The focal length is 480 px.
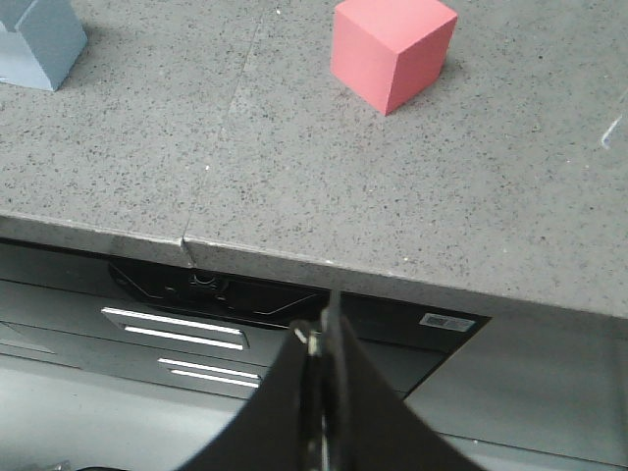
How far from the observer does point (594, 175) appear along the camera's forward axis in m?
0.34

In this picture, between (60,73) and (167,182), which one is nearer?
(167,182)

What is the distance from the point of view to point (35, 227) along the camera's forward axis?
12.94 inches

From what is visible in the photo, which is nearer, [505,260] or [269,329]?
[505,260]

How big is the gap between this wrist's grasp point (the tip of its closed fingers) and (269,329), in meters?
0.42

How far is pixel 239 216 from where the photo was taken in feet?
1.06

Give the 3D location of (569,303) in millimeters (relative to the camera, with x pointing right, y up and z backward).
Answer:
(158, -48, -297)

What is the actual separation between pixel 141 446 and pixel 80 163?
895 millimetres

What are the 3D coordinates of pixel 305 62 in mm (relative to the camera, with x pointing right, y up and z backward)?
(-4, 131, -393)

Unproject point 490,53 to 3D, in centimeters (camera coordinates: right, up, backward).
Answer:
(14.8, 14.1, -40.2)

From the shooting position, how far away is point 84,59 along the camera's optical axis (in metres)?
0.39

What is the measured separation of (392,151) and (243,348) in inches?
14.67

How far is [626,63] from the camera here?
0.40 metres

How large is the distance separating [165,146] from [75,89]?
0.09 meters

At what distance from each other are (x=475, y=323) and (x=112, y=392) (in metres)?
0.95

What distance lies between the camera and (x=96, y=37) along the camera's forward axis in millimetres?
403

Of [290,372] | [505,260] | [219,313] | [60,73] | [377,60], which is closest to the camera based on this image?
[290,372]

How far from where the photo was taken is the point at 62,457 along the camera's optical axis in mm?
1034

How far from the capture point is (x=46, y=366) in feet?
3.68

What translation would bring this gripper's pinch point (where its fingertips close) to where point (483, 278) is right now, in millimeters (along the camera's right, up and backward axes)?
(105, -2, -188)

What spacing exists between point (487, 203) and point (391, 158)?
7.3 centimetres

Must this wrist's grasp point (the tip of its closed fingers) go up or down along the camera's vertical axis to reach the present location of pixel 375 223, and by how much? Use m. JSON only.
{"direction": "up", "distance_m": 0.033}

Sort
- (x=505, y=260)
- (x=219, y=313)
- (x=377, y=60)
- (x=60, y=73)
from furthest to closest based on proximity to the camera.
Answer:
(x=219, y=313) → (x=60, y=73) → (x=377, y=60) → (x=505, y=260)

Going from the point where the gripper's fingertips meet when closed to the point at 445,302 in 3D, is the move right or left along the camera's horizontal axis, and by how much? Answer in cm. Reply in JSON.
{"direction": "right", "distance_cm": 8.7}

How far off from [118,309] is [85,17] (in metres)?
0.31

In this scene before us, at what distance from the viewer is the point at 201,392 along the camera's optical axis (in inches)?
41.87

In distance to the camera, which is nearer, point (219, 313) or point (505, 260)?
point (505, 260)
